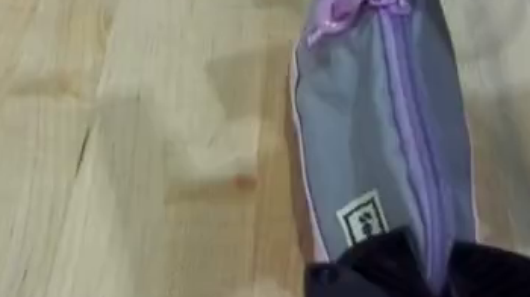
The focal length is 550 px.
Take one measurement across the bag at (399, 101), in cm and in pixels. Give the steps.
Physical span ≈ 7.2 cm
Edge pixels: (294, 116), (460, 93)
Span in pixels = √((460 - 294)² + (116 - 93)²) = 168 px
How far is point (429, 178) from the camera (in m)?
0.194
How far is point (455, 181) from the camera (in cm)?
19.9
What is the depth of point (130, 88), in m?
0.309
